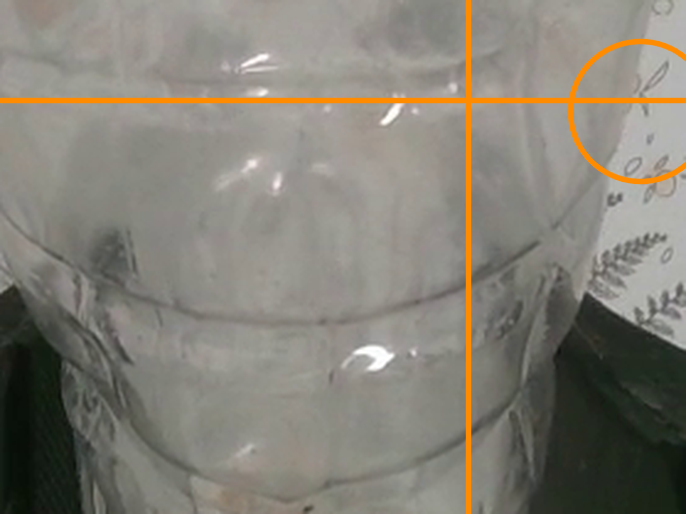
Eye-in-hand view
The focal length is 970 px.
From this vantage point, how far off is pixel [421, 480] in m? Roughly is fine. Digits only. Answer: 0.09
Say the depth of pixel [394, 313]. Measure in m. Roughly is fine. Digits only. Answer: 0.08
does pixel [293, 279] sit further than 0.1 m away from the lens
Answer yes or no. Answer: No.
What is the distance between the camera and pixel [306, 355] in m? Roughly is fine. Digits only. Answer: 0.08
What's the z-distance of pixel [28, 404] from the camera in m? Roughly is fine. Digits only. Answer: 0.10
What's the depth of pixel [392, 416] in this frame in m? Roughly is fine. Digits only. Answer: 0.08
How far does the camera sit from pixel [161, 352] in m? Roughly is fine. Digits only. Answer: 0.08
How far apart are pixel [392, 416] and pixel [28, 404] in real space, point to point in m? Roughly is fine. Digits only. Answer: 0.04
